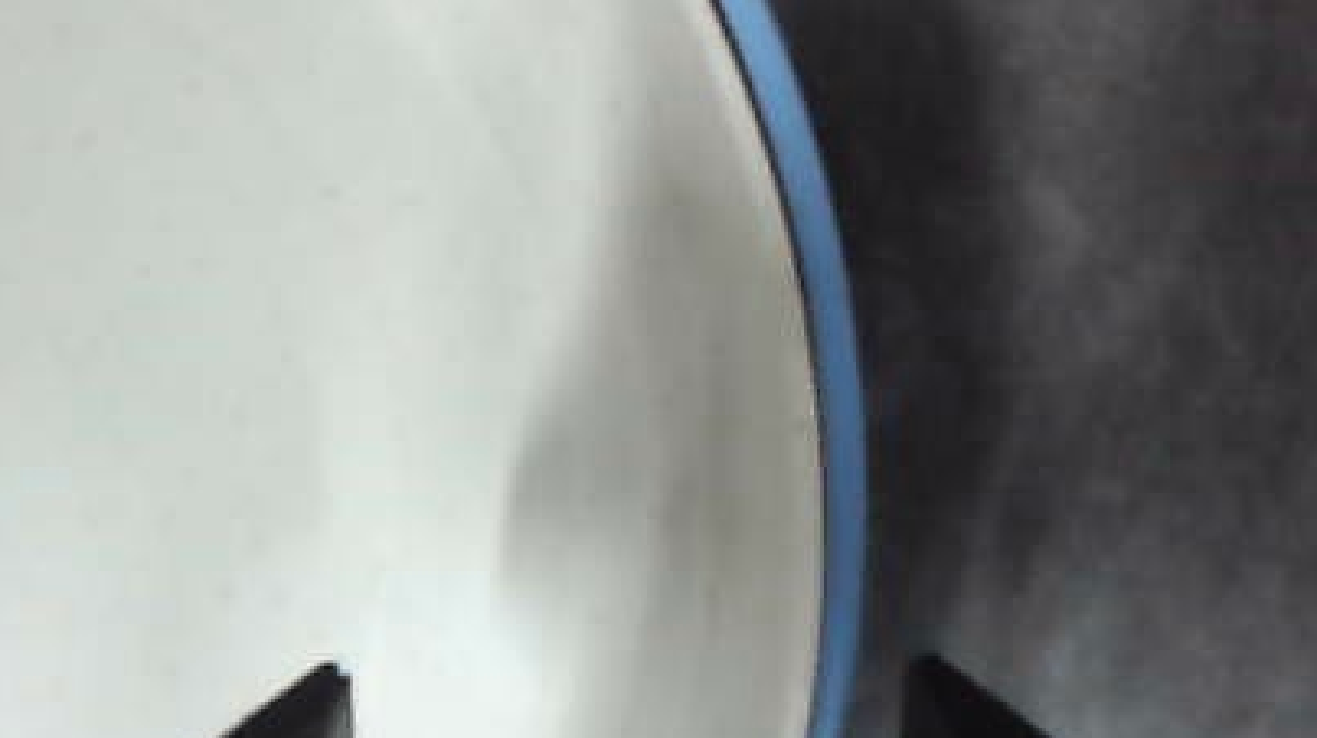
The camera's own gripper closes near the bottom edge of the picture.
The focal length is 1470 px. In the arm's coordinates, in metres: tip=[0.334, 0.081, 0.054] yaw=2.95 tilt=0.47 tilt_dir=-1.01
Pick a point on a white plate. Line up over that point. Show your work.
White plate: pixel (171, 207)
Going straight down, the gripper lands at: (677, 674)
Error right in the image ~ -0.059 m
Error up in the image ~ 0.043 m
Image right, in the arm's axes = (cos(yaw), sin(yaw)) = (cos(2.95), sin(2.95)) = (-0.982, 0.190)
Image up, in the arm's axes = (-sin(yaw), cos(yaw)) = (-0.190, -0.982)
Move = error right * image right + error up * image up = -0.059 * (-0.982, 0.190) + 0.043 * (-0.190, -0.982) = (0.050, -0.053) m
Target = tip + move = (0.334, 0.081) + (0.050, -0.053) = (0.384, 0.028) m
Length of the move = sqrt(0.050**2 + (-0.053)**2) = 0.073 m
Already lined up (within 0.02 m)? 0.073 >= 0.02, so no
